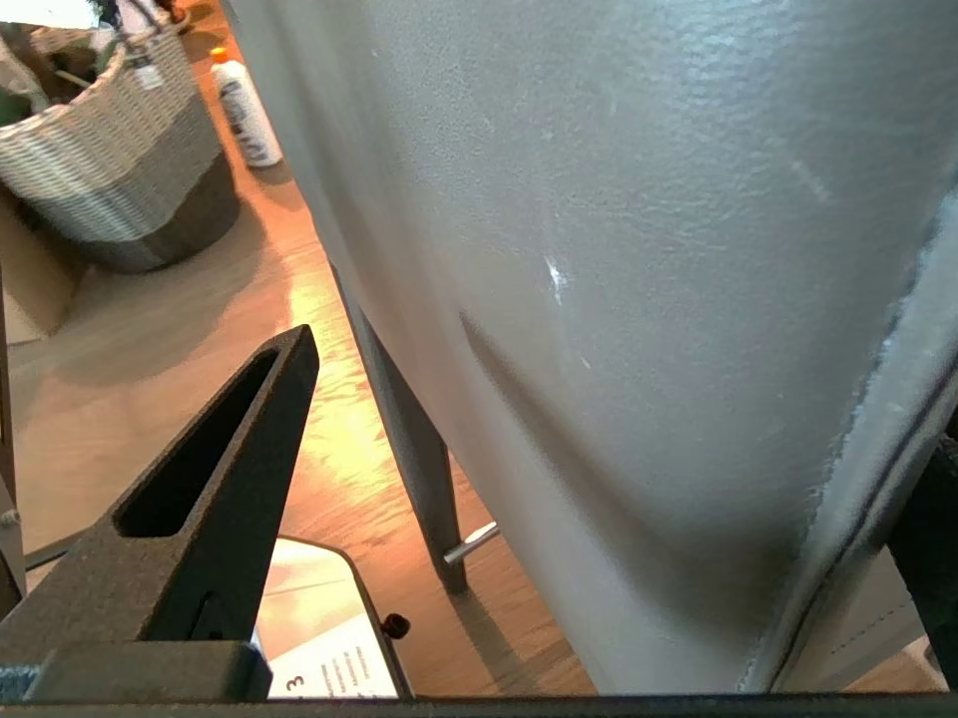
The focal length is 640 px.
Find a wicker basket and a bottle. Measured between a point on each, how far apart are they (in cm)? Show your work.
Wicker basket: pixel (113, 161), depth ~ 111.6 cm
Bottle: pixel (238, 96), depth ~ 146.8 cm
Offset in the image plane ~ 27.0 cm
Depth offset = 146.8 - 111.6 = 35.2 cm
Total distance = sqrt(offset in the image plane**2 + depth offset**2) = sqrt(27.0**2 + 35.2**2) = 44.4 cm
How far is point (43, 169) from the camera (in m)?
1.055
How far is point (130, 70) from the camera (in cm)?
110.8
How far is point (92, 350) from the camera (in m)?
1.193
